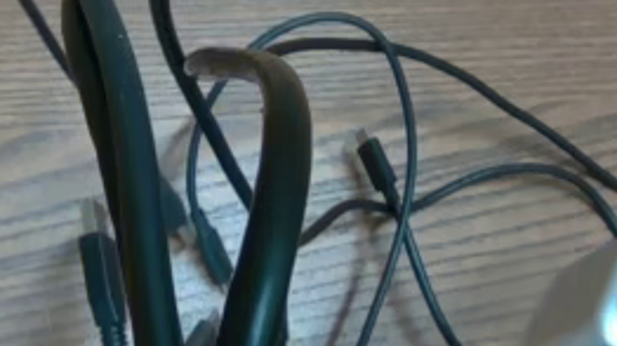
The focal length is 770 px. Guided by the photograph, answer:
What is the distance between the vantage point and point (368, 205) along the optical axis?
14.46 inches

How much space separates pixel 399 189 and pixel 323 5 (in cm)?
10.0

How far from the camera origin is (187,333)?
330 millimetres

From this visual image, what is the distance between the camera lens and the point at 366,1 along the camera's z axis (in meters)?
0.398

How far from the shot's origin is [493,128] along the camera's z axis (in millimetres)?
397

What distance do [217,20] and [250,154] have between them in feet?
0.230

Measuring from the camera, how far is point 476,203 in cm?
38.3

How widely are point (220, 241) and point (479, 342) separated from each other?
12.7 cm

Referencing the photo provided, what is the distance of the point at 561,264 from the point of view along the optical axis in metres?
0.386

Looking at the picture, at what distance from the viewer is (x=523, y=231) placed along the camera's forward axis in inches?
15.18

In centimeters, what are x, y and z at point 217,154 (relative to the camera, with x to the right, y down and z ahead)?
(-4.3, -0.9, 35.6)

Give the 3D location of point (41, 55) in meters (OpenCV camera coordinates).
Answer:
(-0.126, -0.055, 0.346)

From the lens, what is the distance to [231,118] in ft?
1.187

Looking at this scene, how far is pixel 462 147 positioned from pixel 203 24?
0.461 feet

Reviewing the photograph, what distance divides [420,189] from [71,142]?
0.545ft

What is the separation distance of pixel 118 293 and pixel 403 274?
13.1 centimetres

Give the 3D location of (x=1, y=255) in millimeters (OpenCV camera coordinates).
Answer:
(-133, 36, 318)

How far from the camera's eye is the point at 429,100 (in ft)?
1.286
